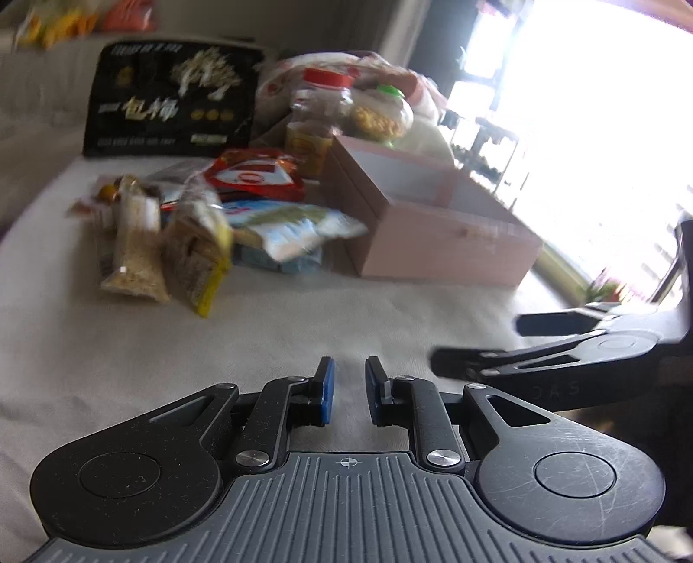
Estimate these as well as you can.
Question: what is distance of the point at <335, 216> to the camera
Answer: In camera coordinates, the point at <335, 216> has a depth of 223 millimetres.

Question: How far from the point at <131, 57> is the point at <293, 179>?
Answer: The vector from the point at <293, 179> to the point at <131, 57> has a length of 297 millimetres.

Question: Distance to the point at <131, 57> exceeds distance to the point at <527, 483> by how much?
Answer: In this image, the point at <131, 57> is behind the point at <527, 483> by roughly 216 millimetres.

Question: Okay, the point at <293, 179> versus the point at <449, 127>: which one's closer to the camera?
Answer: Depth-wise, of the point at <293, 179> and the point at <449, 127>, the nearer is the point at <293, 179>.

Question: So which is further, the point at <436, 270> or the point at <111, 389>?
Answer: Of the point at <436, 270> and the point at <111, 389>, the more remote from the camera is the point at <436, 270>.

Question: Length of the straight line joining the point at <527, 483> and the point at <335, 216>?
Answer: The point at <335, 216> lies at a distance from the point at <527, 483> of about 201 millimetres.

